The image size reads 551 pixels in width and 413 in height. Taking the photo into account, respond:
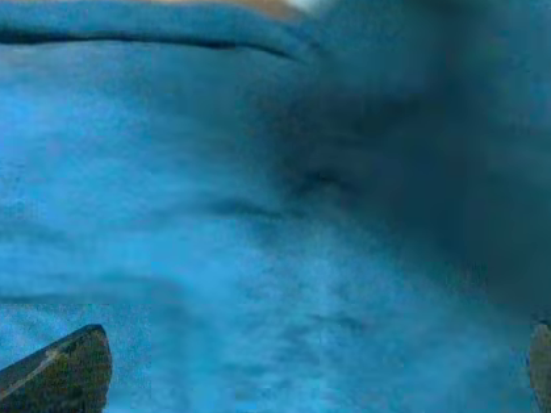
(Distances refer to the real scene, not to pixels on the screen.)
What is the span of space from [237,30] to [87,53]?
0.290ft

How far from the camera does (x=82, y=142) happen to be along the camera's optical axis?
250mm

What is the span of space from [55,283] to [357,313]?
16.3 cm

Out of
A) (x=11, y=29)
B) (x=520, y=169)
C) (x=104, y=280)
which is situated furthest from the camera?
(x=11, y=29)

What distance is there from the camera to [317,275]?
0.731 ft

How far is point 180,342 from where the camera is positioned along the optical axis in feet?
0.751

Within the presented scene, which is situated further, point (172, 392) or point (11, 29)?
point (11, 29)

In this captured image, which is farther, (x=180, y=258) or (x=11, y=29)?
(x=11, y=29)

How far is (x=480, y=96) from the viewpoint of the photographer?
22.0 cm

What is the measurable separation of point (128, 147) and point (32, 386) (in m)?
0.186

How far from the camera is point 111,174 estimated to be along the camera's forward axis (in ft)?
0.805

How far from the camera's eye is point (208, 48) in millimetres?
247

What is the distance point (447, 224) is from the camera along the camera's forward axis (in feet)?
0.708

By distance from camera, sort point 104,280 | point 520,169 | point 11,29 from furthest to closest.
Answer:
point 11,29, point 104,280, point 520,169

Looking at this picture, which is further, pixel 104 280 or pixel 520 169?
pixel 104 280

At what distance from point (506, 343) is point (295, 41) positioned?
197 mm

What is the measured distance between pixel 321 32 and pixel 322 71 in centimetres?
2.3

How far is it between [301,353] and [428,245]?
8.6cm

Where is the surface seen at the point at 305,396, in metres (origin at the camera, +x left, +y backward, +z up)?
(-0.016, -0.217, -0.097)

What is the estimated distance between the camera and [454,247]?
214 mm

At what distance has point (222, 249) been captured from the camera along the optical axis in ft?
0.760

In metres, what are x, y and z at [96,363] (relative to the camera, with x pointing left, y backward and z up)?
(0.038, -0.095, -0.034)

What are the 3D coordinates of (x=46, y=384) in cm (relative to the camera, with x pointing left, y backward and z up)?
(4.0, -7.9, -3.1)
